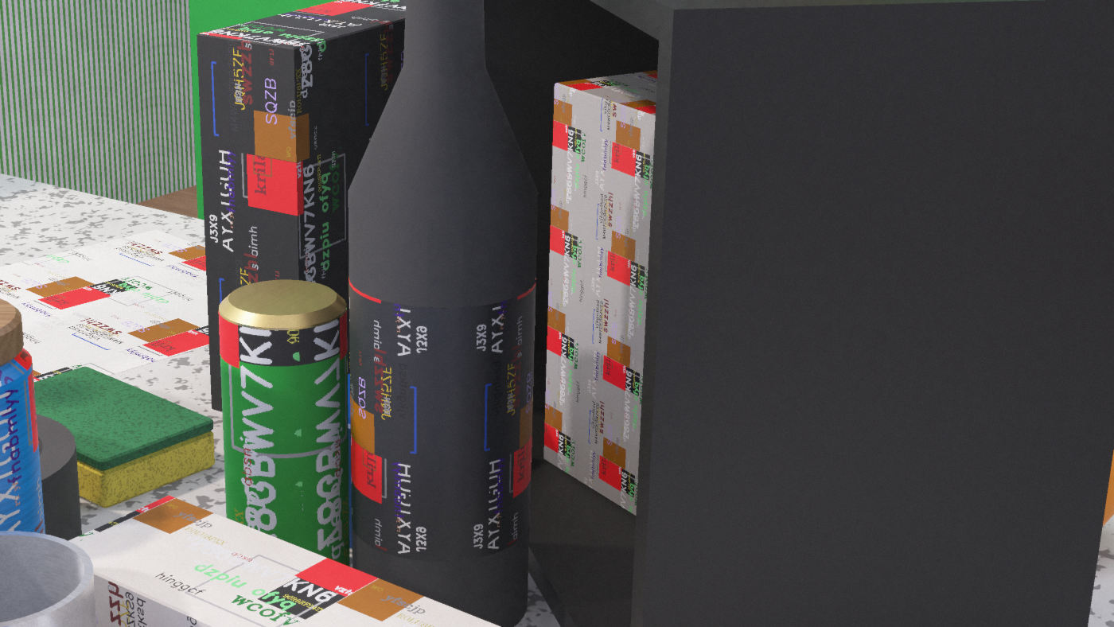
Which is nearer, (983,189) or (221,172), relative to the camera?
(983,189)

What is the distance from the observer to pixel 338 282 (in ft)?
3.108

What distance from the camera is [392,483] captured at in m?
0.722

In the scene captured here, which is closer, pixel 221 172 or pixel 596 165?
pixel 596 165

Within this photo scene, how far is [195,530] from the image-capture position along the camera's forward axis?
68.6 centimetres

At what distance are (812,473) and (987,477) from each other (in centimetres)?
7.4

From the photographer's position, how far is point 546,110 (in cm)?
98.8

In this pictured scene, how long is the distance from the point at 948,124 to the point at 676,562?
0.183m

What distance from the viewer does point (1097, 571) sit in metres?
0.824

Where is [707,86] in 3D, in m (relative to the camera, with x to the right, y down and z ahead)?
(0.050, -0.075, 0.589)

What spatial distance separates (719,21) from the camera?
0.582 metres

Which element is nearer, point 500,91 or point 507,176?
point 507,176

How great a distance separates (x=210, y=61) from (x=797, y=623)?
0.428 meters

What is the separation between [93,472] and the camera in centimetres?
85.0

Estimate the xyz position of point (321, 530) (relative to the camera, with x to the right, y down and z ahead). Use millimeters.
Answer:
(-101, 92, 761)

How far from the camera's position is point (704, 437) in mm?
633

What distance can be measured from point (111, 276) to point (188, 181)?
3.396m
